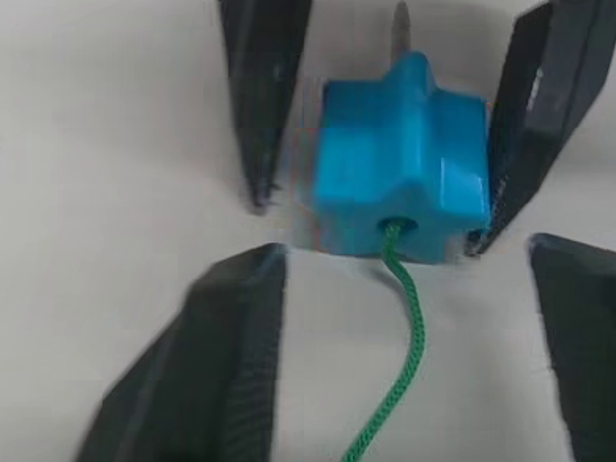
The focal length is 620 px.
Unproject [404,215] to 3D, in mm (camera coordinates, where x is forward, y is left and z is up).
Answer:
(112, -18, 3)

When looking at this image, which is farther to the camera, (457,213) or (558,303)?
(457,213)

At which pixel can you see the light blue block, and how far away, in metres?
(402, 175), 0.105 metres

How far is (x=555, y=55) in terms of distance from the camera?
103mm

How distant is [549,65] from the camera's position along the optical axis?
4.05 inches

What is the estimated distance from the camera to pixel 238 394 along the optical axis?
0.07 meters

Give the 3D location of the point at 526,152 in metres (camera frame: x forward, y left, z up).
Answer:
(0.108, -0.039, 0.014)

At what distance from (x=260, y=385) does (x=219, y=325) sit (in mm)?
10

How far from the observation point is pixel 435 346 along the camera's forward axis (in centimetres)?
11.7

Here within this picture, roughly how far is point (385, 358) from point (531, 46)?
0.207ft

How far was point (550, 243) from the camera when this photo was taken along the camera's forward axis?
0.09 metres

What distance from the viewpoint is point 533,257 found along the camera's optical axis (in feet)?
0.30

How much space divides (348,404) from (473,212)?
4.0cm

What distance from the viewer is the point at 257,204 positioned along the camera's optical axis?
130 mm

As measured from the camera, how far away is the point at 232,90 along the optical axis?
4.67 inches

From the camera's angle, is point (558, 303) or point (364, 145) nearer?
point (558, 303)
